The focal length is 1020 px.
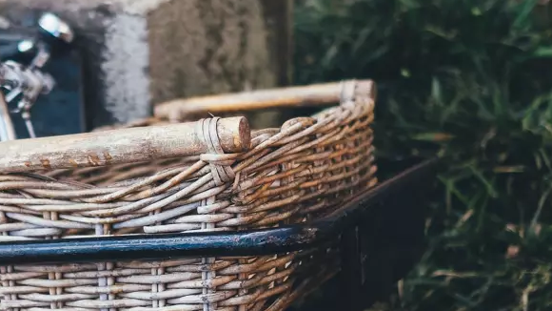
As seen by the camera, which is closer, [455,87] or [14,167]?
[14,167]

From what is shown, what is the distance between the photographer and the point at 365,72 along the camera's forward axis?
3.04 meters

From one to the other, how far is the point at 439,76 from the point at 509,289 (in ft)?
2.55

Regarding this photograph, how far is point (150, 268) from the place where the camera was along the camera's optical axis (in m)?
1.44

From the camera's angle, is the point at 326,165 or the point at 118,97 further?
the point at 118,97

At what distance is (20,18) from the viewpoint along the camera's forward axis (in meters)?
2.21

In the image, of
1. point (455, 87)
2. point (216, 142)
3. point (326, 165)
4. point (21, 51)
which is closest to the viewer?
point (216, 142)

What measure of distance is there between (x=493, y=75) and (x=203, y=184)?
173cm

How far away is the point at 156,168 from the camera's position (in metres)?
1.96

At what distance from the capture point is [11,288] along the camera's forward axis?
1.48 meters

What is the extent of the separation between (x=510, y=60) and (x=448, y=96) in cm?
21

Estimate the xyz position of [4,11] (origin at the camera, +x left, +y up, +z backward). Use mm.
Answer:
(599, 318, -2219)

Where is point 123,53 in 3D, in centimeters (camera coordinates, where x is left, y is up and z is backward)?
(32, 22, -215)

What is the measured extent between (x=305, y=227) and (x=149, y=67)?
2.71 ft

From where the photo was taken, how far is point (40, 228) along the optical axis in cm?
144

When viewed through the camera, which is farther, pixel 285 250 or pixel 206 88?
pixel 206 88

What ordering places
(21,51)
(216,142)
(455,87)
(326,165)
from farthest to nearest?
1. (455,87)
2. (21,51)
3. (326,165)
4. (216,142)

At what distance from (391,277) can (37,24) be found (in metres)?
0.95

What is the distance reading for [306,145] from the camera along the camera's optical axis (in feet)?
5.04

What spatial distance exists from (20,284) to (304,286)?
45cm

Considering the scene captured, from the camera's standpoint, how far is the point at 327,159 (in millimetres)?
1628

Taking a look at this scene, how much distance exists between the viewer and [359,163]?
1782 millimetres

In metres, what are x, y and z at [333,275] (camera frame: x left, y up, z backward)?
(-0.09, -0.20, -1.72)
